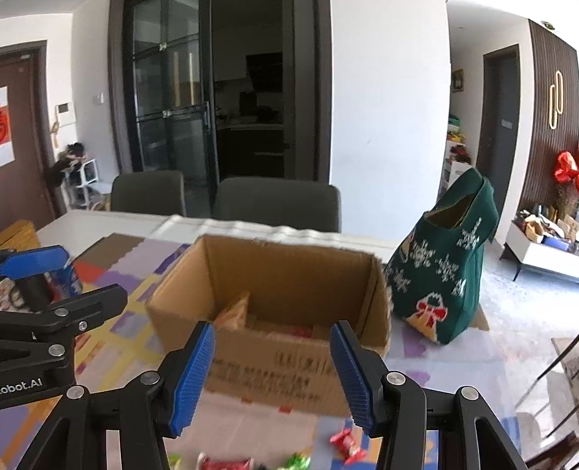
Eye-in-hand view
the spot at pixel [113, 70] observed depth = 136.0 cm
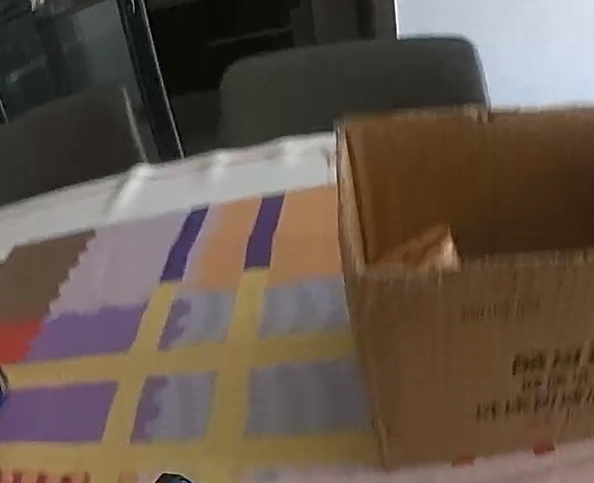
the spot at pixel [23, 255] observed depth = 62.1 cm
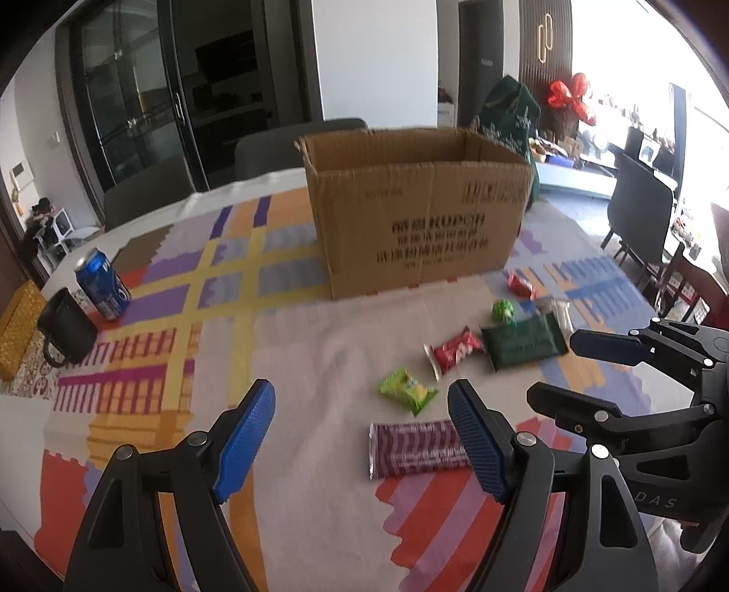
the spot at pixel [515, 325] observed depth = 25.6 cm
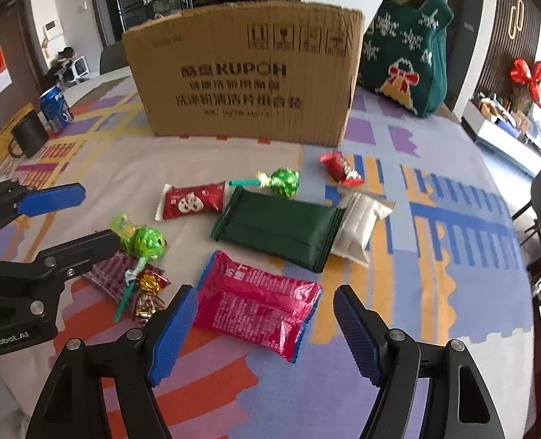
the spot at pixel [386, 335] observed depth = 7.0 cm
